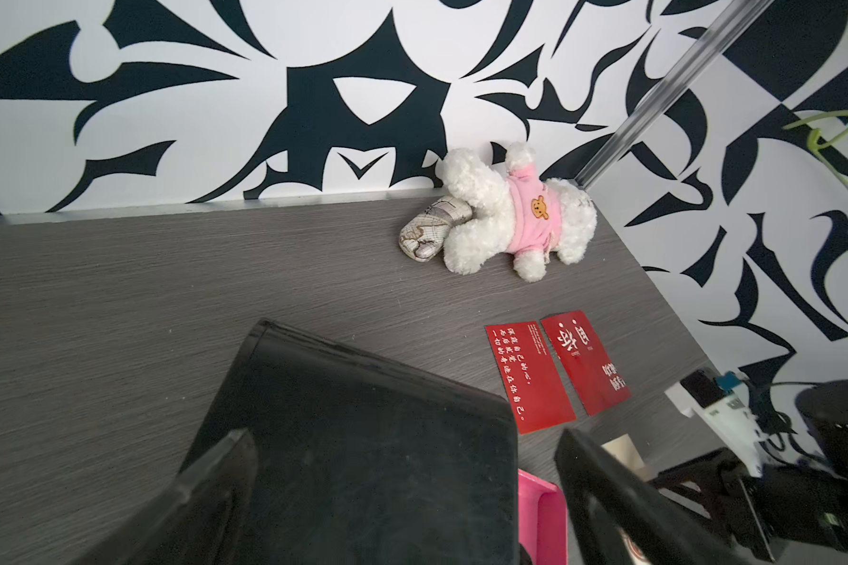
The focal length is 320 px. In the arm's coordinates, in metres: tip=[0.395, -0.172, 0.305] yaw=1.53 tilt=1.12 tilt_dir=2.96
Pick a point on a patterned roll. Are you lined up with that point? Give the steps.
Patterned roll: at (431, 231)
Going straight down, the gripper lands at: (347, 481)
Error right in the picture ≈ 0.122 m
Error up in the picture ≈ 0.331 m
Picture right, in the arm's axes = (cos(yaw), sin(yaw)) = (cos(1.53), sin(1.53)) = (0.041, 0.999)
Picture up, in the arm's axes = (-sin(yaw), cos(yaw)) = (-0.999, 0.041)
Move = error right · picture right + error up · picture up = 0.122 · (0.041, 0.999) + 0.331 · (-0.999, 0.041) = (-0.326, 0.135) m
Goal = tip + move = (0.395, -0.172) + (-0.326, 0.135) = (0.069, -0.037) m
Length of the move = √((-0.326)² + 0.135²) = 0.353 m
Lined up (within 0.02 m)? 0.353 ≥ 0.02, so no
